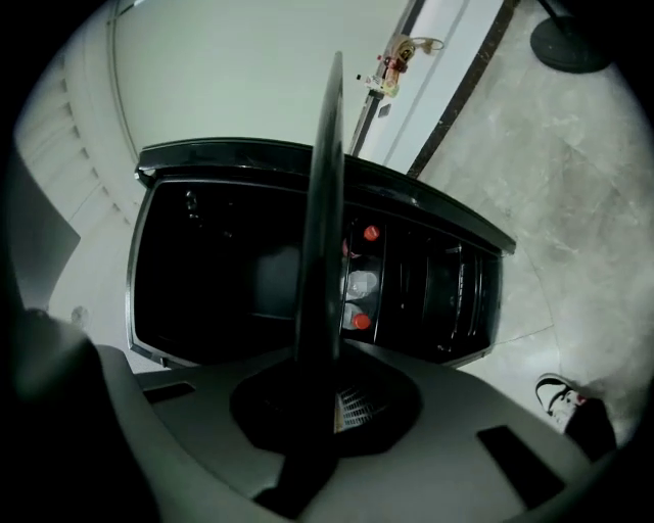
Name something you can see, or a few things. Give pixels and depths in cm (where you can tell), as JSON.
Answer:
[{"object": "fridge", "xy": [225, 267], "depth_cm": 49.8}, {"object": "shelf", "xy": [409, 291]}]

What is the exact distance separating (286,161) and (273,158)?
0.090ft

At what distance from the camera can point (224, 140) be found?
0.730 feet

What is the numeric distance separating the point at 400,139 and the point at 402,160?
0.590 ft

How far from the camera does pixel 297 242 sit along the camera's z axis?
21.86 inches

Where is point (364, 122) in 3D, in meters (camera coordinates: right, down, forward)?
(0.286, -1.118, 0.961)

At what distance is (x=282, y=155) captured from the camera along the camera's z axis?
26.1 cm

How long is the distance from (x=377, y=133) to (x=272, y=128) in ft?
2.671

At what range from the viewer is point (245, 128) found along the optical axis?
92.0 centimetres

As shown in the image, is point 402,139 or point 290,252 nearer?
point 290,252

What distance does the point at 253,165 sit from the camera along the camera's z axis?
10.29 inches

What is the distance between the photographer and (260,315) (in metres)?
0.514

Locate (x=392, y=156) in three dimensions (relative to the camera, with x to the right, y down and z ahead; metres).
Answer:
(0.485, -0.796, 0.980)

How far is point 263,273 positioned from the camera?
1.731ft

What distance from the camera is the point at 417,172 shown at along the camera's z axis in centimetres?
108.2

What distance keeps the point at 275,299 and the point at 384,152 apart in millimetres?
1219

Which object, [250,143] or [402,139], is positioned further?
[402,139]
